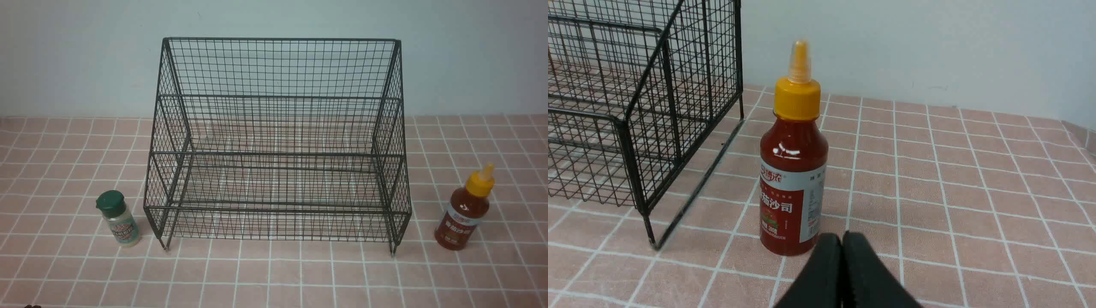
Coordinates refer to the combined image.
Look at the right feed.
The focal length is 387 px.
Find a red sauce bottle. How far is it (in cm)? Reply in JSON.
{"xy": [793, 170], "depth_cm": 27.1}
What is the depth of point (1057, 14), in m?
0.52
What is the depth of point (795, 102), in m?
0.25
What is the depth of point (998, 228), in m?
0.38
